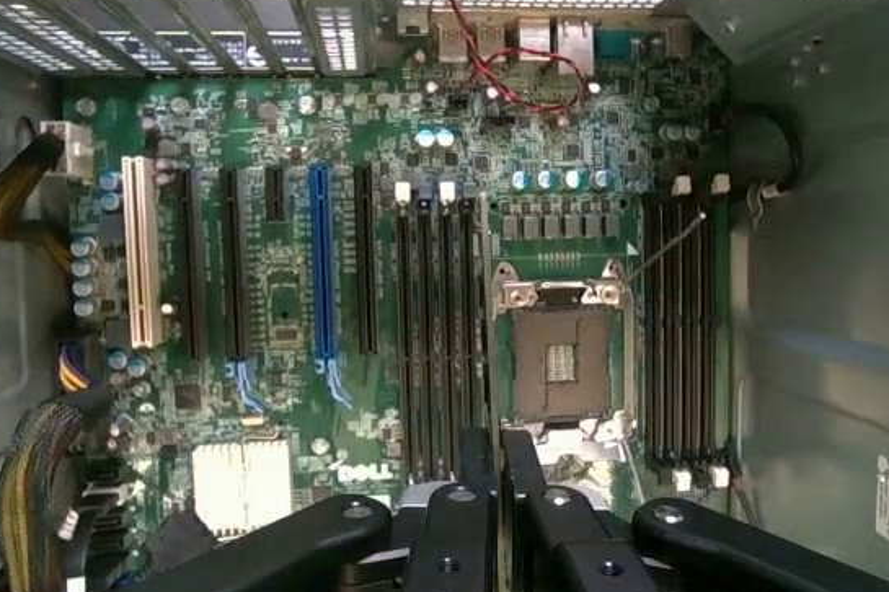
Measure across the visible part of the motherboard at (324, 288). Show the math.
Real size ≈ 31.9 cm
Edges: (74, 303), (724, 266)
Size in pixels = √((724 − 74)² + (303 − 266)²) = 651 px
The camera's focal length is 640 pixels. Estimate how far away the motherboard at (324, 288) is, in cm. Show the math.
Distance from the camera = focal length × real size ÷ size in pixels = 640 × 31.9 ÷ 651 = 31.4 cm
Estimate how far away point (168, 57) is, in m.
0.271
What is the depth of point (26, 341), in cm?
27.1
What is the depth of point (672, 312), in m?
0.332
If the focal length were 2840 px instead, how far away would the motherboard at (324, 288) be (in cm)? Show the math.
Distance from the camera = focal length × real size ÷ size in pixels = 2840 × 31.9 ÷ 651 = 139.2 cm
